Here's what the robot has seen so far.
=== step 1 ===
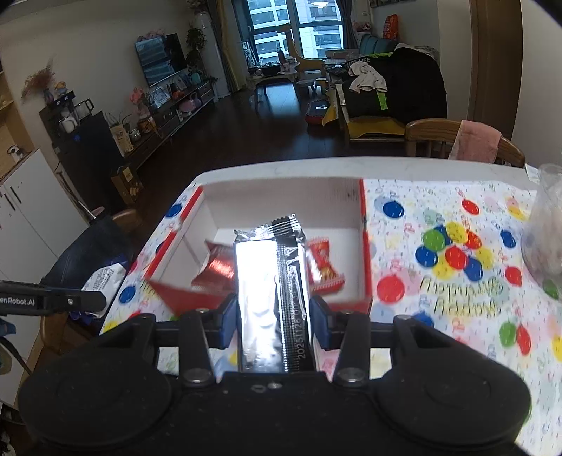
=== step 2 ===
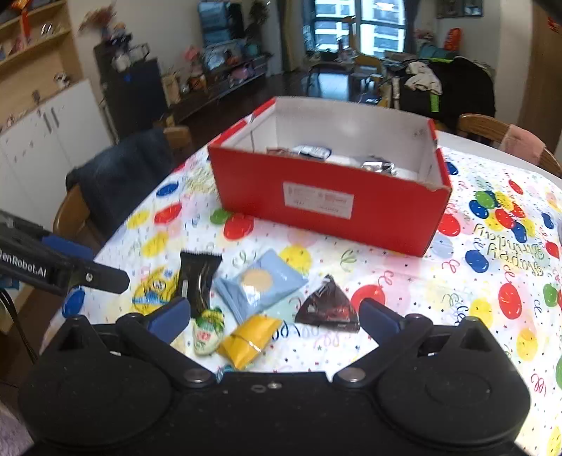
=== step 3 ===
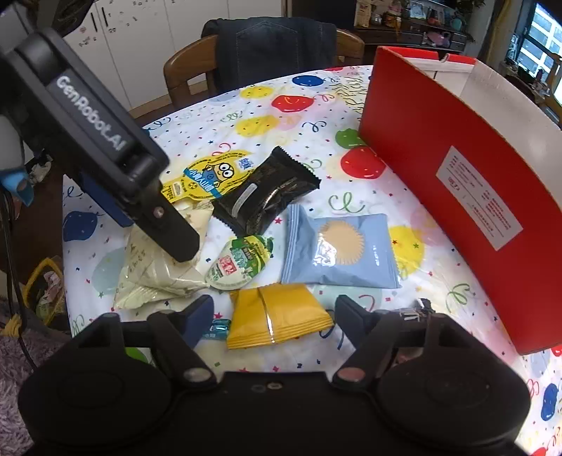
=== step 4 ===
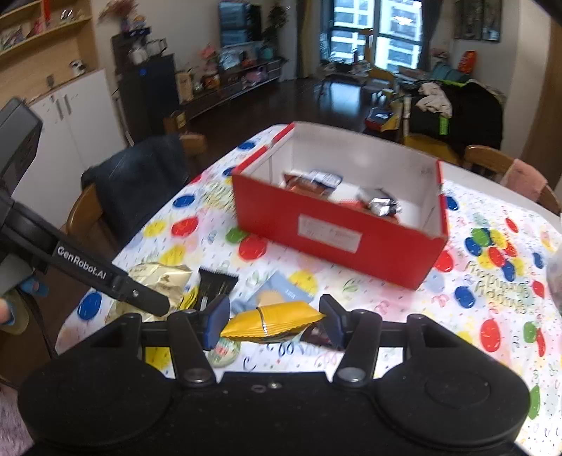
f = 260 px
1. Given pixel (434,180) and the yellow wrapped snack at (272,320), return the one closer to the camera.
the yellow wrapped snack at (272,320)
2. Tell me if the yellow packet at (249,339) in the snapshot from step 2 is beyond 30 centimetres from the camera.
no
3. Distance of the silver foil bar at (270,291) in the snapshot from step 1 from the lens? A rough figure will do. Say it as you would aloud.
fourteen centimetres
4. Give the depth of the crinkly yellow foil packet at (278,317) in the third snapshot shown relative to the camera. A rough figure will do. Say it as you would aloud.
fourteen centimetres
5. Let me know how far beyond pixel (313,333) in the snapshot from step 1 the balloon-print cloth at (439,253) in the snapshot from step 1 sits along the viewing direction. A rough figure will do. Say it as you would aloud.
twenty-five centimetres
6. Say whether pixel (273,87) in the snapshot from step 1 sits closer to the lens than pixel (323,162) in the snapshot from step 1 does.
no
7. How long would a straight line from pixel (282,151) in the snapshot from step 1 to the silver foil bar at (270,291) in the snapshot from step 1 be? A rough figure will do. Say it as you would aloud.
two hundred twenty-seven centimetres
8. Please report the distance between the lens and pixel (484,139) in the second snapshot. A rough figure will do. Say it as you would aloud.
sixty-four centimetres
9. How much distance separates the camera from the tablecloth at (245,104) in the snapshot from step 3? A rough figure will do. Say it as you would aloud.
twenty-nine centimetres
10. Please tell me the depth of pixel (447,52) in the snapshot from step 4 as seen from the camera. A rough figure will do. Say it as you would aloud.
two hundred seventy-five centimetres
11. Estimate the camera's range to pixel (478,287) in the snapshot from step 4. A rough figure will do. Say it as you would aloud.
thirty-one centimetres
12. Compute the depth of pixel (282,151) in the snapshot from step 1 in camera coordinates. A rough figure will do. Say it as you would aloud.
two hundred twenty-six centimetres
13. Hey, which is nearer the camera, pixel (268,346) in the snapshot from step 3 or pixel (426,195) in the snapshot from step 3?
pixel (268,346) in the snapshot from step 3
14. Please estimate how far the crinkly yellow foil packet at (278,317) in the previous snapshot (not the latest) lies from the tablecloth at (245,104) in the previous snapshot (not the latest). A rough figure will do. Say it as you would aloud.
twenty-seven centimetres
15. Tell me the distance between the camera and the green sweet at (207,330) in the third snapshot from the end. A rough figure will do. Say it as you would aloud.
twenty-four centimetres
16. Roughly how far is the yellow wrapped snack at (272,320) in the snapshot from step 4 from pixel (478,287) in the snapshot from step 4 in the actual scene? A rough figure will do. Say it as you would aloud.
thirty-seven centimetres
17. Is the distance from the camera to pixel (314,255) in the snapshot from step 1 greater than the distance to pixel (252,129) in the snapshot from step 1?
no
